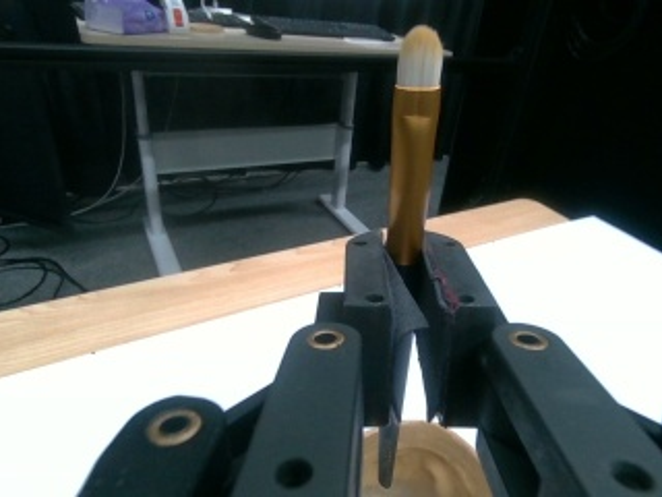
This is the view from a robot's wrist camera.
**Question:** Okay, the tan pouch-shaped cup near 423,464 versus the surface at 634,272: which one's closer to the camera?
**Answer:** The tan pouch-shaped cup near 423,464.

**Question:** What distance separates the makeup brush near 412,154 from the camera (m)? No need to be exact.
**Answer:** 0.09 m.

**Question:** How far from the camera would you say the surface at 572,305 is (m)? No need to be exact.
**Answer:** 0.42 m.

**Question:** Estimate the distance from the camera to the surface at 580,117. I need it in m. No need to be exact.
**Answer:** 1.33 m.

